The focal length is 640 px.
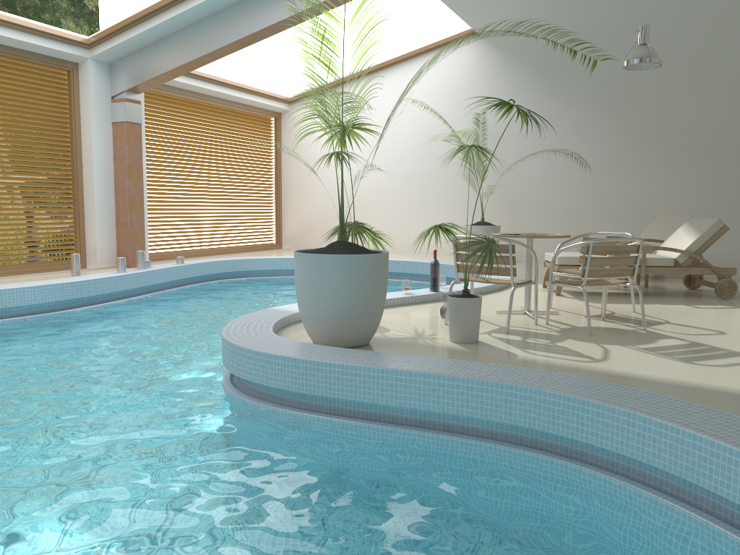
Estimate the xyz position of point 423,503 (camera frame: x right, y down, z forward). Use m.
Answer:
(0.22, 0.93, 2.63)

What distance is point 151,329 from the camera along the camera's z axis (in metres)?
6.27

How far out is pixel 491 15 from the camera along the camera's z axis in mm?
11011

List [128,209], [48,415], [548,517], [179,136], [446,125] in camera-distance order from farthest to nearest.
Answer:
[446,125], [179,136], [128,209], [48,415], [548,517]

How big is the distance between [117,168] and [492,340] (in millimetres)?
7253

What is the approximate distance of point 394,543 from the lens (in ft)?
7.59

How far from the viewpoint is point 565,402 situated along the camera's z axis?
119 inches

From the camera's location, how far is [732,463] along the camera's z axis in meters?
2.37

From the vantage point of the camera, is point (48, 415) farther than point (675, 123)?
No

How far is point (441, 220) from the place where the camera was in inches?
504

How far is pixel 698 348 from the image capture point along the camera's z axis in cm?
440

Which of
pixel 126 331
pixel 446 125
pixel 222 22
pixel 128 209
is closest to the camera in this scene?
pixel 126 331

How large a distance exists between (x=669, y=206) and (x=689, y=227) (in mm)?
4114

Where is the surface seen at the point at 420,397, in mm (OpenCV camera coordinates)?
(273, 640, 3428)

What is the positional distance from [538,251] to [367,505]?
1005 cm

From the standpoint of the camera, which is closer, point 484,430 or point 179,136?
point 484,430

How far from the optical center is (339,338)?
4.27 meters

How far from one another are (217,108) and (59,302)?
637cm

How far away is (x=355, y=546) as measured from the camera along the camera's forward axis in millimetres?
2290

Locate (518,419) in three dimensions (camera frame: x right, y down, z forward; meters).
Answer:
(0.74, 0.71, 3.19)

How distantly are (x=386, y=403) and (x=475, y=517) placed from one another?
1076mm

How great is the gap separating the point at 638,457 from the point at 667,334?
7.93 ft

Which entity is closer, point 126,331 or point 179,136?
point 126,331
